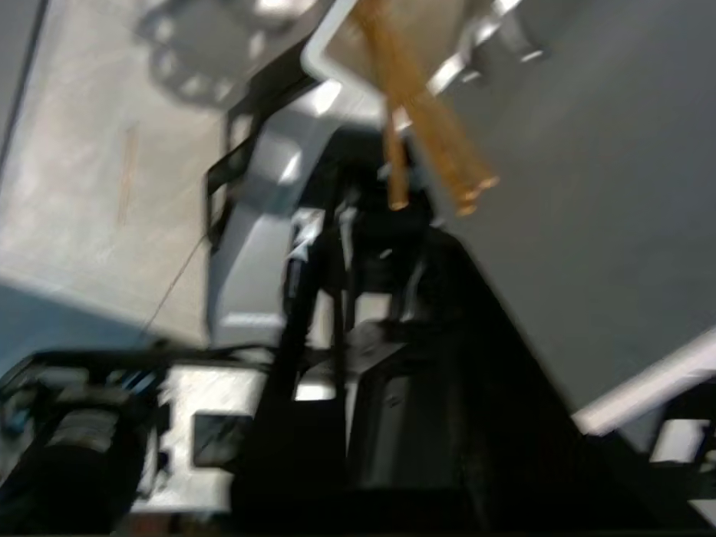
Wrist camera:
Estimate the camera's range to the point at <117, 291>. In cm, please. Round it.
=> The point at <117, 291> sits about 114 centimetres away.
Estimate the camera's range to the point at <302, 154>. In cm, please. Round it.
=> That's 67 centimetres.
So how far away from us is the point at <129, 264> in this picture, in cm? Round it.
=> Somewhere near 109 centimetres.
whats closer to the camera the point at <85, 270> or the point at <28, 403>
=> The point at <28, 403> is in front.
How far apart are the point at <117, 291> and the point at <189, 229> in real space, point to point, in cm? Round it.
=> Close to 26 centimetres.
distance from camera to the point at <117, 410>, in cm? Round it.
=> Approximately 38 centimetres.
